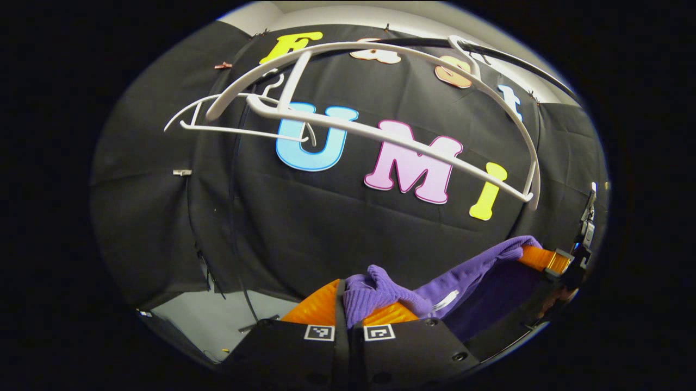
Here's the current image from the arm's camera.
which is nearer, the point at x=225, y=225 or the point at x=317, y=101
The nearer one is the point at x=317, y=101.

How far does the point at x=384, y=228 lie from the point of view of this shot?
Approximately 27 inches.

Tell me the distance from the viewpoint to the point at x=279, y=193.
Approximately 28 inches.

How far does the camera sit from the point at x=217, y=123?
Roughly 25 inches.

